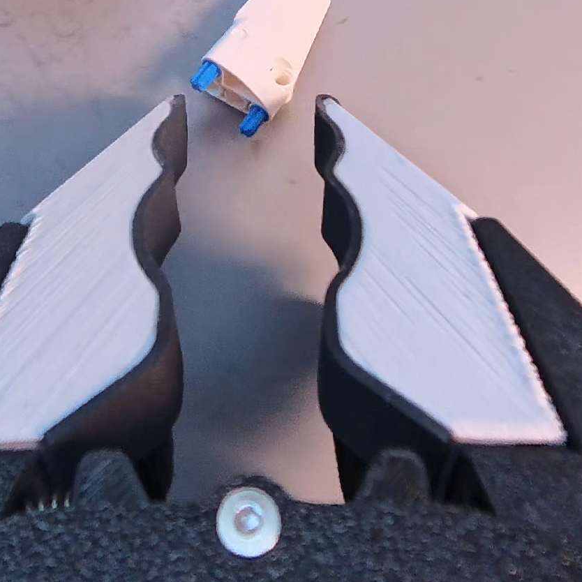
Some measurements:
> Compute the norm of the vector from the surface at [296, 557] to the grey table at [527, 215].
5.4 inches
> is the grey table at [527, 215] closer than 10 inches to the camera
Write 1 for yes and 0 for no.
1
> Determine the distance from the surface at [69, 398] to the surface at [310, 80].
4.8 inches
